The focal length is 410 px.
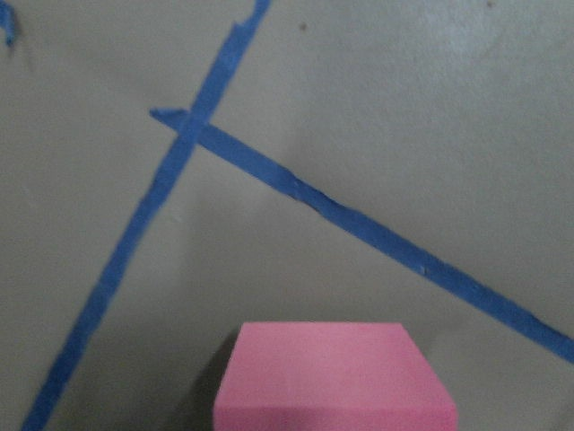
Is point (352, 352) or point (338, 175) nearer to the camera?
point (352, 352)

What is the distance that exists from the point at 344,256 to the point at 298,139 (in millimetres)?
52

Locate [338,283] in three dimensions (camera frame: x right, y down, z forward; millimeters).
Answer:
(21, 29, 174)

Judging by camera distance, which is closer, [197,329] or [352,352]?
[352,352]

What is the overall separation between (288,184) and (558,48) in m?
0.12

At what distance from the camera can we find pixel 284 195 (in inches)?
6.79

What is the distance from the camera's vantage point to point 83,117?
0.17 meters

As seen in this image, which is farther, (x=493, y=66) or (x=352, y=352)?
(x=493, y=66)

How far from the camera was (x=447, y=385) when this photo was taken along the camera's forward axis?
0.17 metres

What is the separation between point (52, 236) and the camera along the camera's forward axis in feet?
0.59

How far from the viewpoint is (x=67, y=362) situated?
0.18m

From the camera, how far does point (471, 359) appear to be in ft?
0.57

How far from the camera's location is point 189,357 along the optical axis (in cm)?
18.0

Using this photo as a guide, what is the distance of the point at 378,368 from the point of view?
0.409ft

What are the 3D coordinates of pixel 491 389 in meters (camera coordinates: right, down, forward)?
(0.085, 0.074, 0.174)

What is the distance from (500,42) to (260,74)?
0.10 metres

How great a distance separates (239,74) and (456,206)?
0.10 m

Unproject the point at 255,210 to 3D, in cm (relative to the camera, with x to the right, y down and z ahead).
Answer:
(-1.4, -0.1, 17.3)

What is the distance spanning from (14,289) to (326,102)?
15.7cm

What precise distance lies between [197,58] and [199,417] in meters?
0.15

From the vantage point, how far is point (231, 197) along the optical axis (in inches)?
6.83
